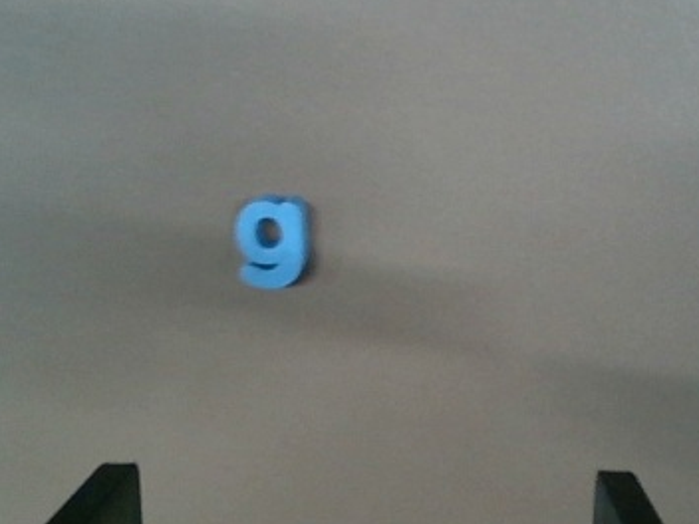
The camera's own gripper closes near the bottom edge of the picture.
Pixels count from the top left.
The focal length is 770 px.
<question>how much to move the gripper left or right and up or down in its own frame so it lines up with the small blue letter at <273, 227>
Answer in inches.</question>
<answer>left by 1.6 inches / up by 1.9 inches</answer>
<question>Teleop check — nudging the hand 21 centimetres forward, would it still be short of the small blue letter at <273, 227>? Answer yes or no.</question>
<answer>no</answer>
